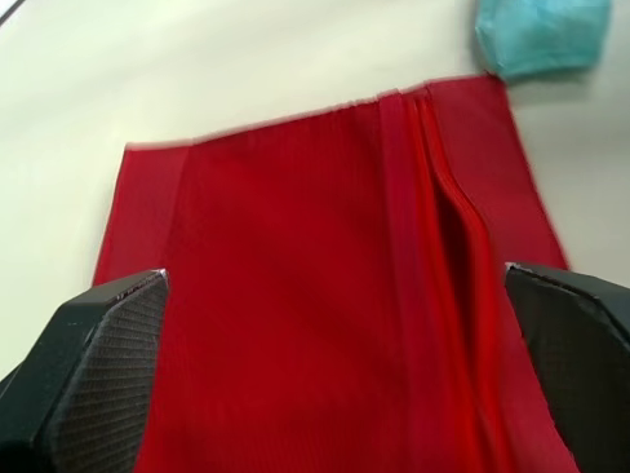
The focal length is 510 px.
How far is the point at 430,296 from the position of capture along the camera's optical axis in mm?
155

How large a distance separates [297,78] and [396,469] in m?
0.196

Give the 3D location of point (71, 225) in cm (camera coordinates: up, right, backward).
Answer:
(0.5, -11.6, -23.7)

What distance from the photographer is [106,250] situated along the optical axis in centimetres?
21.6

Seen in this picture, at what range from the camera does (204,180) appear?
0.223 m

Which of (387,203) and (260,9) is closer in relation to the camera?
(387,203)

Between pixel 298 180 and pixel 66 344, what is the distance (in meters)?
0.146

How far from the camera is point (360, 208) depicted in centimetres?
18.7

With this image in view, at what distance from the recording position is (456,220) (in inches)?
6.68

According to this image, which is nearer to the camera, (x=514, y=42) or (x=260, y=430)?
(x=260, y=430)

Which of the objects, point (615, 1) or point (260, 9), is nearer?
point (615, 1)

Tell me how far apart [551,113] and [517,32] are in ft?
0.114

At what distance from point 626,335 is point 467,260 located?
92mm

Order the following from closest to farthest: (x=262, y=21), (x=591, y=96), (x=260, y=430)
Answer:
(x=260, y=430)
(x=591, y=96)
(x=262, y=21)

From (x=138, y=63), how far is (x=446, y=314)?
0.879 feet

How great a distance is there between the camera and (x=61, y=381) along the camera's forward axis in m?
0.060

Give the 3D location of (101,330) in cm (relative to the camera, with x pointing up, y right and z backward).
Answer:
(-1.3, -2.9, -6.9)

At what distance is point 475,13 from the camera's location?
0.255 m

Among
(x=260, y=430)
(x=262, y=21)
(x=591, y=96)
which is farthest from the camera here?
(x=262, y=21)

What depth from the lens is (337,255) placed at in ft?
0.578

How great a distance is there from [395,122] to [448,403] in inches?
4.58

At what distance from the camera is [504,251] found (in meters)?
0.161

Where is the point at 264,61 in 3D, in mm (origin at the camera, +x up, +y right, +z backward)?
(97, -28, -282)
